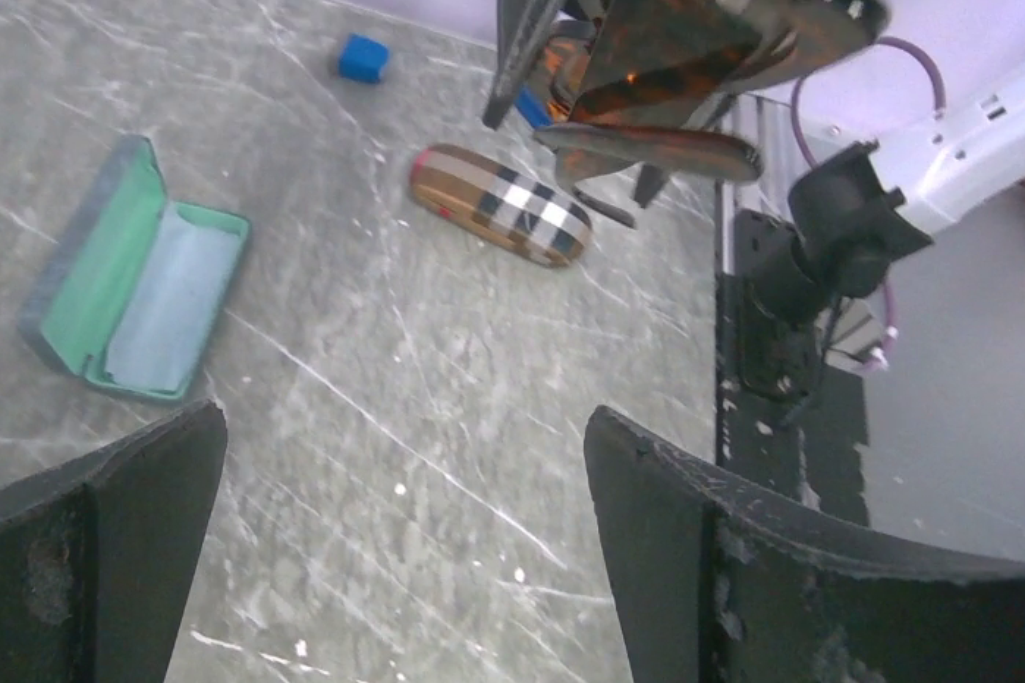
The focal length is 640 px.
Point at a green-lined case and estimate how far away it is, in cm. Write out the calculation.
Pixel: (119, 314)
Endpoints: (63, 233), (217, 315)
Size in the image = sqrt((217 - 63)**2 + (315 - 233)**2) = 174 px
Actual size ~ 11.2 cm
Depth = focal length * actual size / size in the image = 640 * 11.2 / 174 = 41.2 cm
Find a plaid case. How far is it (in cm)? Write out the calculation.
Pixel: (516, 213)
Endpoints: (415, 165), (585, 246)
Size in the image = sqrt((585 - 415)**2 + (246 - 165)**2) = 188 px
Actual size ~ 15.6 cm
Depth = focal length * actual size / size in the image = 640 * 15.6 / 188 = 53.1 cm
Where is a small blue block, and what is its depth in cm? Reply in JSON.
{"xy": [365, 54], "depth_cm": 60.0}
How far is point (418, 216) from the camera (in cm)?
54.2
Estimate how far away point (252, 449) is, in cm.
41.9
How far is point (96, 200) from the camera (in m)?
0.40
